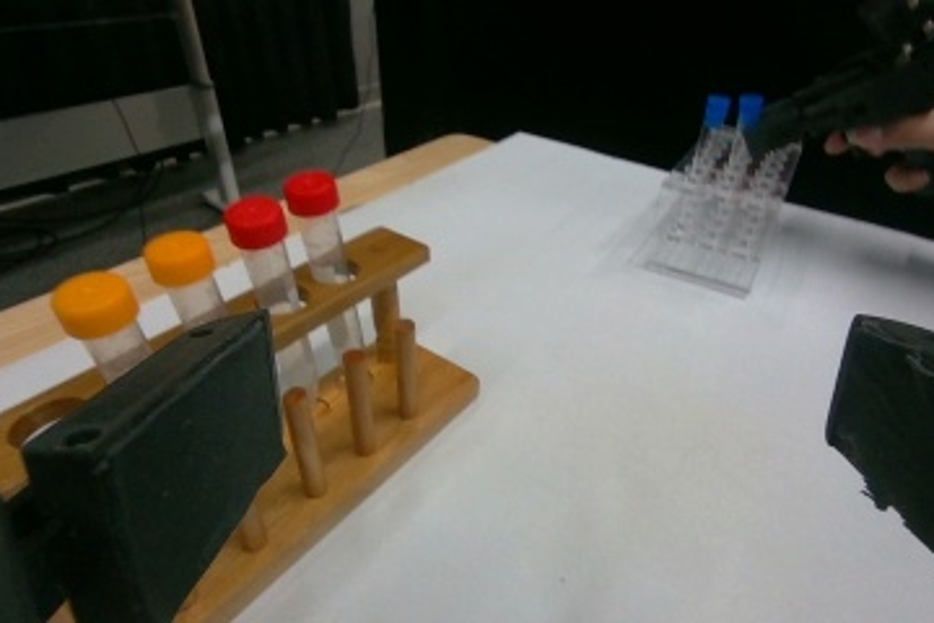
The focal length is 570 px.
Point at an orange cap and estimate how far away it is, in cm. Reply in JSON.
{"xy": [94, 305], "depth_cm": 16.6}
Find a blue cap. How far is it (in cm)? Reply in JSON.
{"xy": [717, 110], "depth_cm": 42.1}
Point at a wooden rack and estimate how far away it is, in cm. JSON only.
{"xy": [411, 393], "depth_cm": 27.3}
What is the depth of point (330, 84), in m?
2.463
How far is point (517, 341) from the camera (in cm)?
36.2
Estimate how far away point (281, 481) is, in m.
0.249
